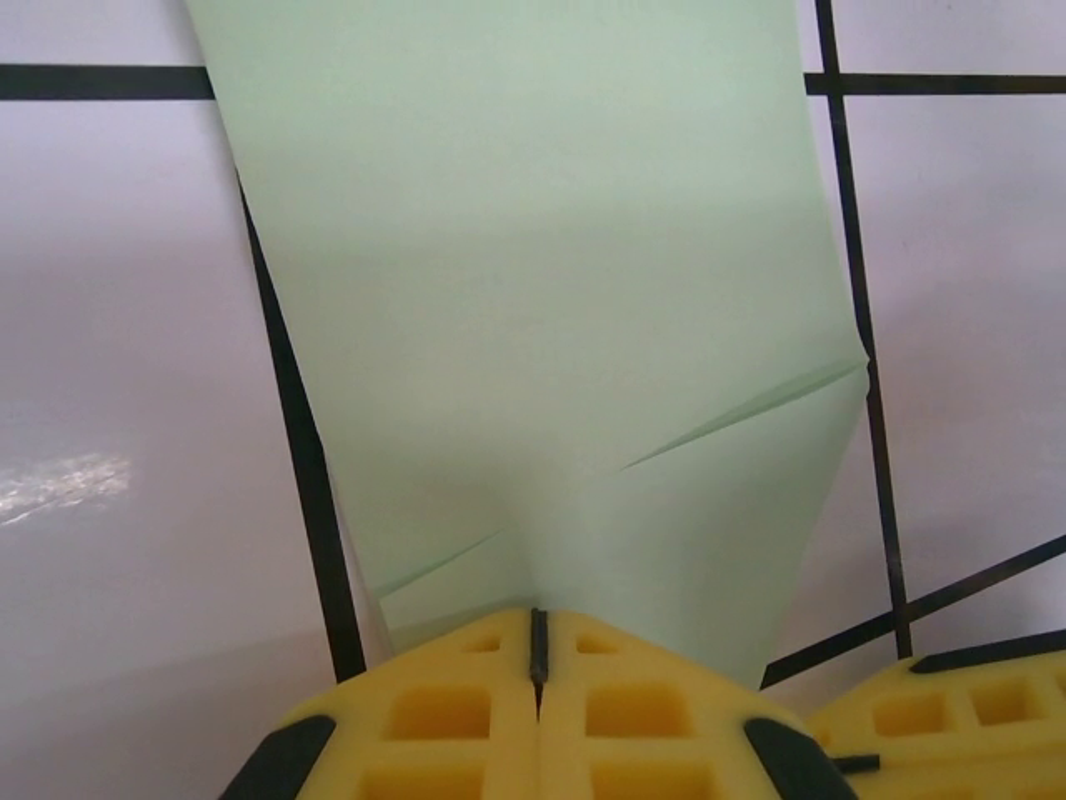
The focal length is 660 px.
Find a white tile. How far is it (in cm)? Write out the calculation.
Position in the image: (960, 175)
Opposite edges: (956, 97), (966, 573)
Size in pixels = √((966 − 956)² + (573 − 97)²) = 476 px
Real size ≈ 9.6 cm
Depth = focal length × real size ÷ size in pixels = 660 × 9.6 ÷ 476 = 13.3 cm
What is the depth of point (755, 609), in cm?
11.2
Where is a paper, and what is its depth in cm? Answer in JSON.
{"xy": [542, 217], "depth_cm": 9.6}
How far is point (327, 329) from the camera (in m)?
0.09
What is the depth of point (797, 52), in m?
0.11
